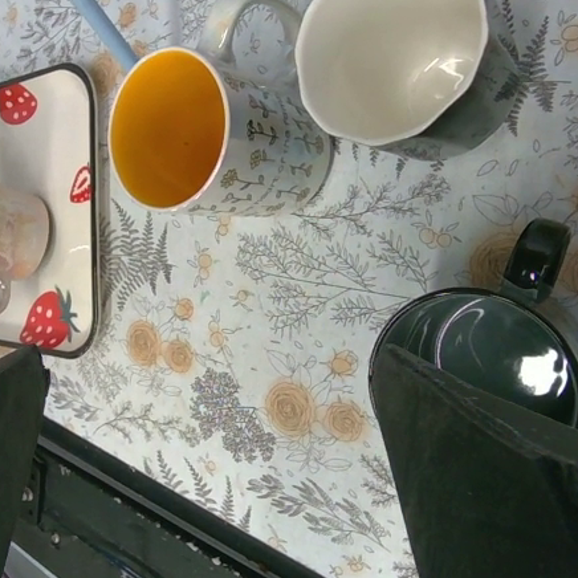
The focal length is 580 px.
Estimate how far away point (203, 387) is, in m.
0.453
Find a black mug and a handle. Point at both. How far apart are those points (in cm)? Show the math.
Black mug: pixel (500, 337), depth ≈ 24.1 cm
Handle: pixel (534, 261), depth ≈ 24.0 cm
Gap across the image ≈ 3.5 cm
Depth gap = 24.1 − 24.0 = 0.1 cm
Total distance = √(gap across the image² + depth gap²) = √(3.5² + 0.1²) = 3.5 cm
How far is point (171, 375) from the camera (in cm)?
47.4
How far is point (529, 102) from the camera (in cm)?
30.5
